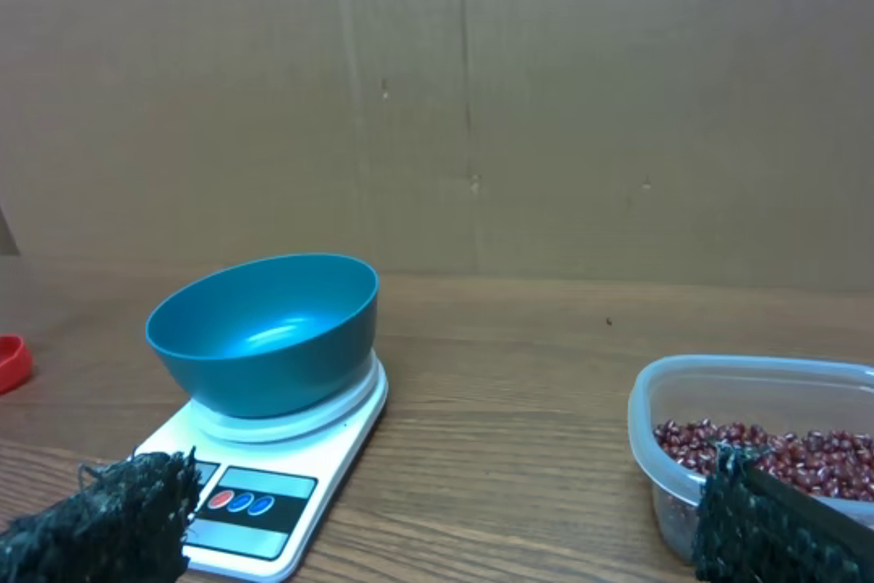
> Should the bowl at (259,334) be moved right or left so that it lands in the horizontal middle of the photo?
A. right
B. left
A. right
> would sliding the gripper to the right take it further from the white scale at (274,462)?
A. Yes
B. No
A. Yes
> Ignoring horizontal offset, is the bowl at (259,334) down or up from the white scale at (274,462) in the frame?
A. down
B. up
B. up
